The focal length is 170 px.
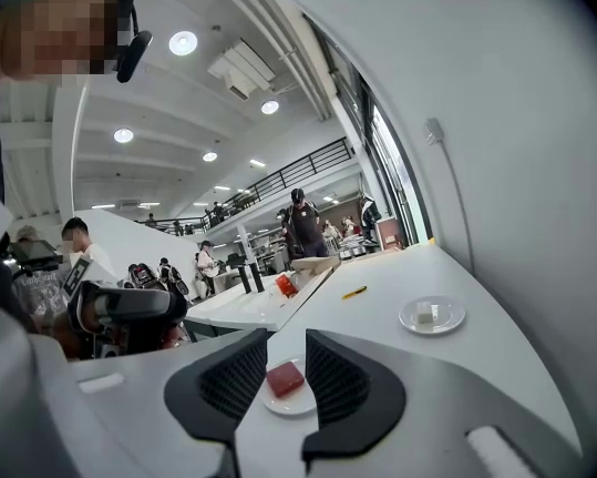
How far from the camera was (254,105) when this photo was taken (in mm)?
4185

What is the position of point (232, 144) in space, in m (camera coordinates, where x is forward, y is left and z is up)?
(5.356, 2.356, 3.448)

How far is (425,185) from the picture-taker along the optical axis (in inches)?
30.13

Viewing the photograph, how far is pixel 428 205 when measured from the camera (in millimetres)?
802

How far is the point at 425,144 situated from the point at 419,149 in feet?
0.246

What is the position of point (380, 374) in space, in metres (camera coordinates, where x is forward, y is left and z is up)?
(0.052, -0.034, -0.054)

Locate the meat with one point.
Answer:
(287, 377)

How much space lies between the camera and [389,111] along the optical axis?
0.823 m

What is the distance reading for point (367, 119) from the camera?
84.55 inches

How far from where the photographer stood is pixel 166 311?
156 millimetres

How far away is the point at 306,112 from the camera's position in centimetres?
483.9

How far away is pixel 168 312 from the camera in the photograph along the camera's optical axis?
0.517 ft
